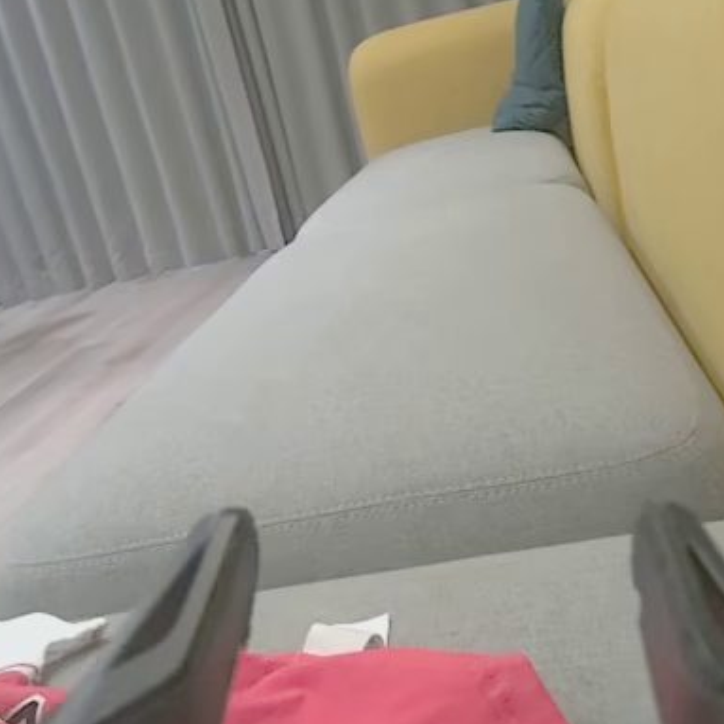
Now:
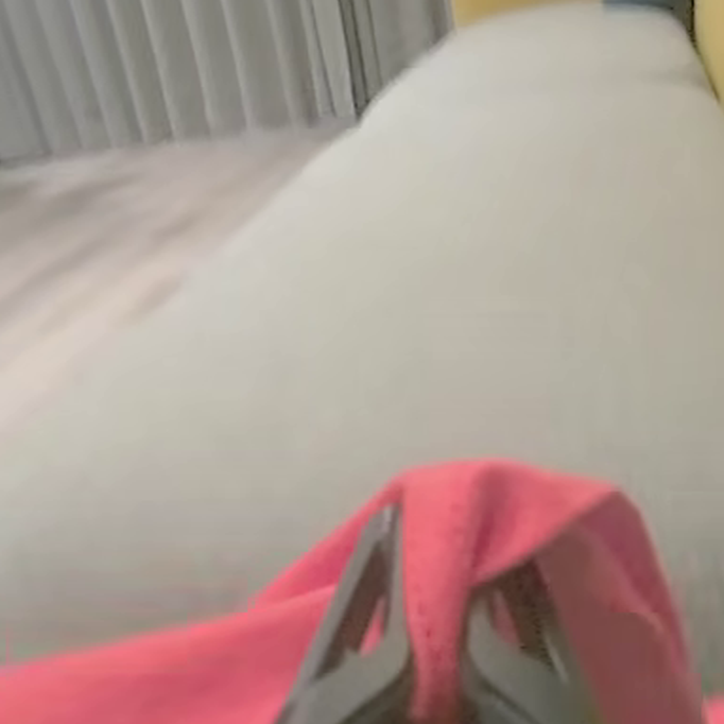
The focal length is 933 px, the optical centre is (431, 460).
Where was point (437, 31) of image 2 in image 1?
[352, 166]
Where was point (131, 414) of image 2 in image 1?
[152, 434]
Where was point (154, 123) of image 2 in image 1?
[96, 269]
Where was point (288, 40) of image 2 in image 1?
[217, 185]
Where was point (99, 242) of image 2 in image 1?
[58, 374]
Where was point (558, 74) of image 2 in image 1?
[458, 188]
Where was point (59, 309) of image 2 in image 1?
[29, 431]
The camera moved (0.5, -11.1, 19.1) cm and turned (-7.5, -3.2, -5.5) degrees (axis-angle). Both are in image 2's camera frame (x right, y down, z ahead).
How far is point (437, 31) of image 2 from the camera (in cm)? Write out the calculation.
Same point in image 1: (352, 166)
Lens distortion: small
Without the rotation = (352, 166) rotated by (7.5, 3.2, 5.5) degrees = (438, 22)
Shift in y = 22 - 31 = -9 px, too small to triangulate
Depth ~ 329.9 cm
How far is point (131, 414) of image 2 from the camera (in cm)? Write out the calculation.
Same point in image 1: (152, 434)
Lens distortion: small
Without the rotation = (152, 434) rotated by (7.5, 3.2, 5.5) degrees = (214, 288)
Shift in y = 288 - 414 = -126 px
Pixels from centre = 288 - 460 = -172 px
Depth = (focal length * move down - pixels from centre * move ahead) / shift = (933 * (-11.1) - (-172) * 19.1) / (-126) = (-10356.3 - (-3285.2)) / (-126) = -7071.1 / (-126) = 56.1 cm
